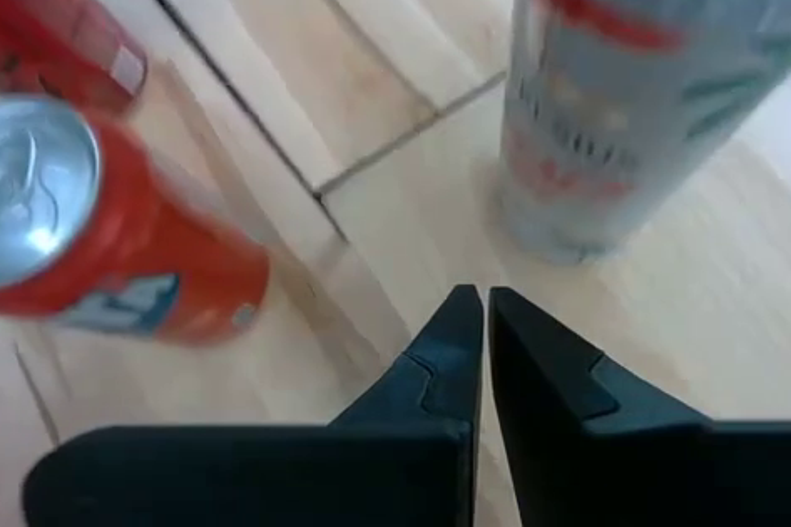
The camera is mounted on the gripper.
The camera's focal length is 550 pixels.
Question: How far away along the pointing direction is the red can at pixel x=9, y=17 from the gripper fingertips, in cm? Format: JSON
Answer: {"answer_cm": 12.9}

Question: Figure out the three-component gripper-frame offset to the silver canned beverage at pixel x=674, y=14. I need it in cm. Format: JSON Count right and up and forward as positive.
Answer: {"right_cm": 2.2, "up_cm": 5.6, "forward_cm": -1.4}

Question: Looking at the image, is the red can at pixel x=9, y=17 situated on the gripper's left or right? Format: JSON
Answer: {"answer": "left"}

Question: Determine the vertical component, in the gripper camera image, of the red can at pixel x=9, y=17's offset from the gripper's pointing line. I need it in cm. Format: JSON Positive means up.
Answer: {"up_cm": 5.7}

